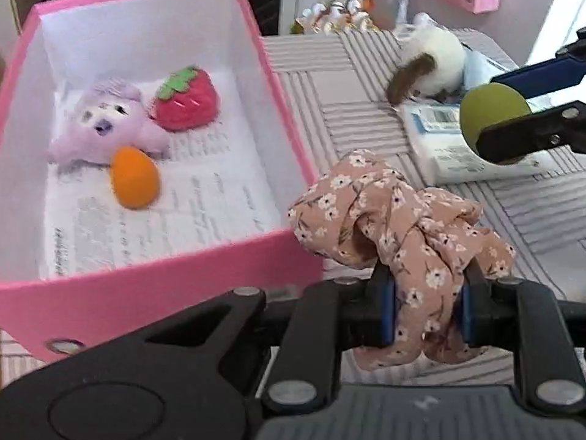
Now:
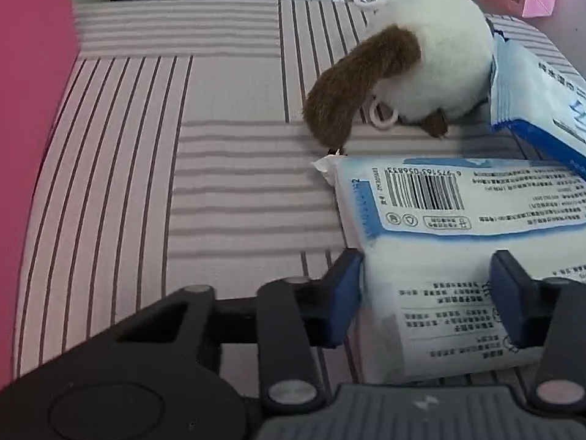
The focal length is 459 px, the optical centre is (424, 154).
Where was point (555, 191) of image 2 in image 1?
hidden
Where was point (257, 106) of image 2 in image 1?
[354, 95]
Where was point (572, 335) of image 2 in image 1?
on the gripper
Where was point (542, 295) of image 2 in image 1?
on the gripper
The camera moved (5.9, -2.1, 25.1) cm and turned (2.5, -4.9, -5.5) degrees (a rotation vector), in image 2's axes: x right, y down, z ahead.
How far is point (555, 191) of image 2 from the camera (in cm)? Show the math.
Same point in image 1: hidden, so can't triangulate
Estimated depth ≈ 20.4 cm
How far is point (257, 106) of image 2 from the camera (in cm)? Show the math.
Same point in image 1: (354, 95)
Lens distortion: too large to triangulate
Estimated depth ≈ 22.3 cm
